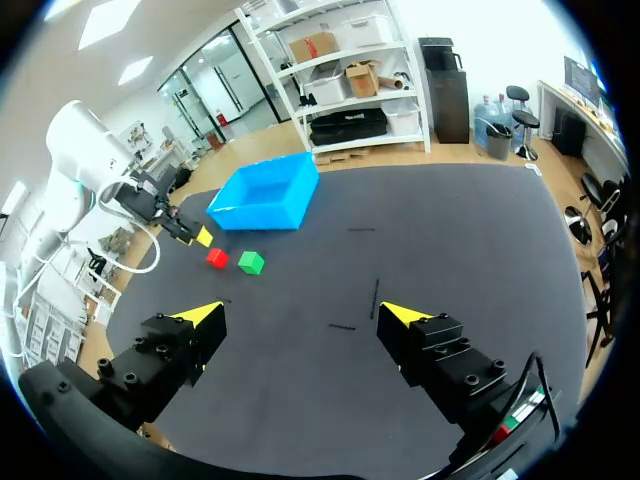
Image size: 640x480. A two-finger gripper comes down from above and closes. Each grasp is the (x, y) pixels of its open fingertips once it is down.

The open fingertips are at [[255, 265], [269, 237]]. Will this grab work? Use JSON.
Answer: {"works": false, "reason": "finger_hits_object"}

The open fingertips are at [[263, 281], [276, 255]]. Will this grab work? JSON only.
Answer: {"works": false, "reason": "misses"}

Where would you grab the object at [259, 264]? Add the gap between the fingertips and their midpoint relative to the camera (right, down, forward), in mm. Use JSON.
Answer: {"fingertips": [[248, 278], [260, 253]], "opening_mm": 53, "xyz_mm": [-99, 59, 373]}

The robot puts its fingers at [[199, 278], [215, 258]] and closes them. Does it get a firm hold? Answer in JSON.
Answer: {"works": false, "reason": "finger_hits_object"}

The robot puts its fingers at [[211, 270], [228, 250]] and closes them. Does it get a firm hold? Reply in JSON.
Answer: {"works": true}

